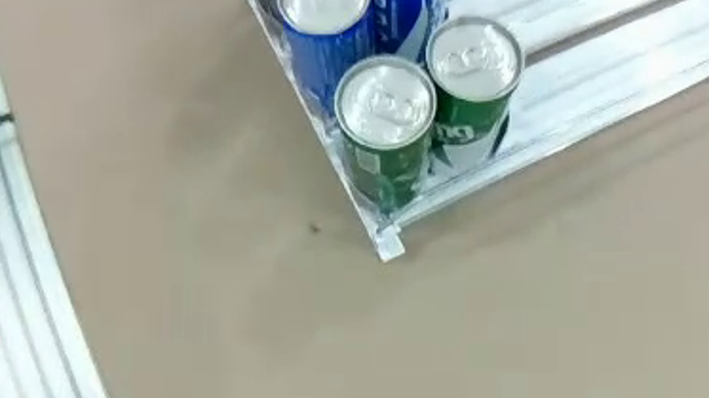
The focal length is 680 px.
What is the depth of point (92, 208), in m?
0.50
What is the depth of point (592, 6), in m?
0.49
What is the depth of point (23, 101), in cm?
52.2
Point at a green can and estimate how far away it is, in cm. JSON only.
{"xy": [472, 59], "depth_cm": 34.4}
